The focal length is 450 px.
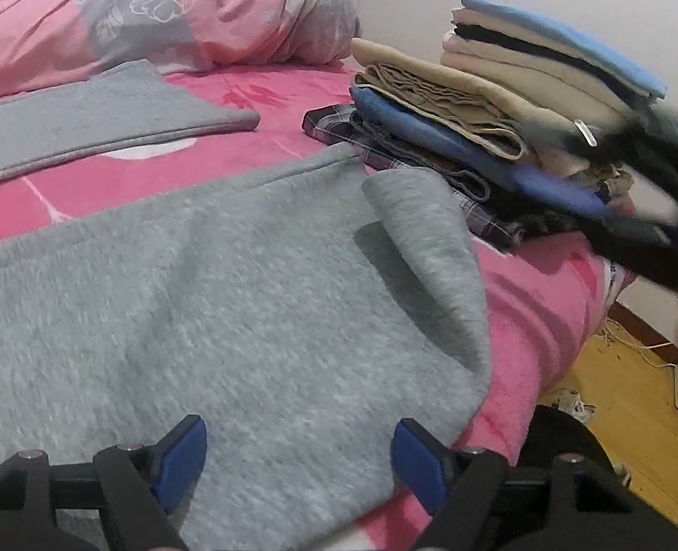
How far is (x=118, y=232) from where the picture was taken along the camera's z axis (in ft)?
0.741

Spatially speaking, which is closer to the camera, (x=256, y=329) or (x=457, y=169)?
(x=256, y=329)

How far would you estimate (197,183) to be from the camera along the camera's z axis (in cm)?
28.7

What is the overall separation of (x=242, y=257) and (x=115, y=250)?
68mm

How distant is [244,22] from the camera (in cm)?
62.5

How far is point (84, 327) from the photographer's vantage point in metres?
0.171

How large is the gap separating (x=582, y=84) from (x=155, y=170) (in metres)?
0.492

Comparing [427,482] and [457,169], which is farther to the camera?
[457,169]

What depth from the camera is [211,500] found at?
123mm

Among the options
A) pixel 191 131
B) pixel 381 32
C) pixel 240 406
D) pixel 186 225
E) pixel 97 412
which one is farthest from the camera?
pixel 381 32

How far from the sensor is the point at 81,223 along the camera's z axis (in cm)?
22.1

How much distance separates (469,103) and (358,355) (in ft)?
0.781

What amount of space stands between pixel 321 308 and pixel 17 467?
16.0 cm

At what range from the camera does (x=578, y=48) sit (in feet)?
1.461

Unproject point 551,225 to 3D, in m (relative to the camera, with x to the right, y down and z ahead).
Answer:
(0.197, -0.049, 0.386)

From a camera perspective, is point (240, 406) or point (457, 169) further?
point (457, 169)

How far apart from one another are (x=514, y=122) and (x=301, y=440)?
10.78 inches

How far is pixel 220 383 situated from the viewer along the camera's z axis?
0.169m

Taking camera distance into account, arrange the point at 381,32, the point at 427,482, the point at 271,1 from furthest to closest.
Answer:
the point at 381,32, the point at 271,1, the point at 427,482

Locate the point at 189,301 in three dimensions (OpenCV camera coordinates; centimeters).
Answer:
(-6.9, 1.1, 20.1)

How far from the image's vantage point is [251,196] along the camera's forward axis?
0.953 ft

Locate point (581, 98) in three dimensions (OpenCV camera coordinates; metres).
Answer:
(0.304, -0.225, 0.477)

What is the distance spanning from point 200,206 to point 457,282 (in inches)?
6.16
